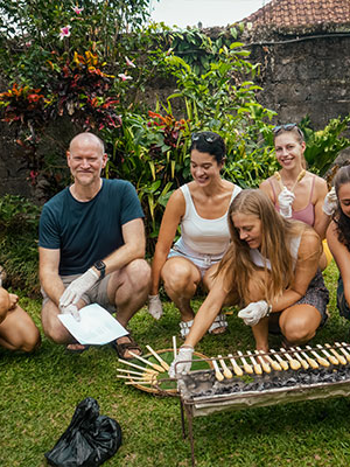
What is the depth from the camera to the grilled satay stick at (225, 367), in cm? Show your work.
Edge pixels: (218, 356), (230, 378)
True span across the line of sight ≈ 12.1 cm
Span in the image = √((230 − 218)² + (378 − 356)²) = 25 px
Focal length ≈ 450 px
Distance = focal length × true span ÷ span in the image = 450 × 12.1 ÷ 25 = 217.8 cm
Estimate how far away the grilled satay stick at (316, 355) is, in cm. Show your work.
Edge pixels: (307, 346), (326, 366)
True span across the line of sight ≈ 13.4 cm
Span in the image = √((326 − 307)² + (366 − 346)²) = 28 px
Distance = focal length × true span ÷ span in the image = 450 × 13.4 ÷ 28 = 215.4 cm
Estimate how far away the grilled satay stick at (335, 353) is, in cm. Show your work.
Edge pixels: (327, 343), (345, 364)
True span across the line of sight ≈ 13.7 cm
Span in the image = √((345 − 327)² + (364 − 343)²) = 28 px
Distance = focal length × true span ÷ span in the image = 450 × 13.7 ÷ 28 = 220.2 cm
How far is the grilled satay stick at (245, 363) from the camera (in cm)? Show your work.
Edge pixels: (238, 351), (251, 373)
True span across the line of sight ≈ 12.4 cm
Span in the image = √((251 − 238)² + (373 − 351)²) = 26 px
Distance = focal length × true span ÷ span in the image = 450 × 12.4 ÷ 26 = 214.6 cm
